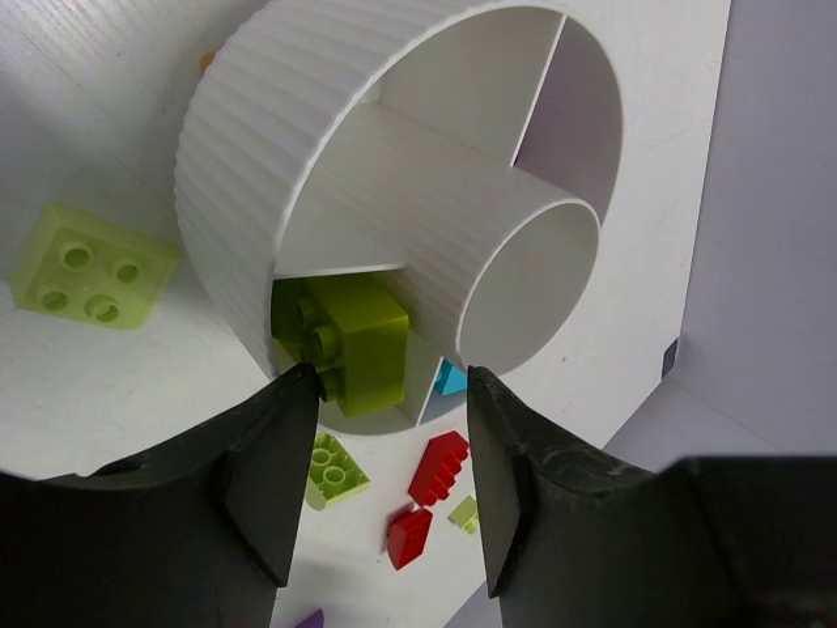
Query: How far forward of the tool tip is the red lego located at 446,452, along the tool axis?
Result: 10.0 centimeters
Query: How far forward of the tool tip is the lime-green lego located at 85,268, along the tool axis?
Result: 3.4 centimeters
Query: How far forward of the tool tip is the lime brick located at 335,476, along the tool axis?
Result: 4.0 centimeters
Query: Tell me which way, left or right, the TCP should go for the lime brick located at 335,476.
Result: Left
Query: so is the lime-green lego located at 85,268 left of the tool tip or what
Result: Yes
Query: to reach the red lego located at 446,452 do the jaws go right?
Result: Yes
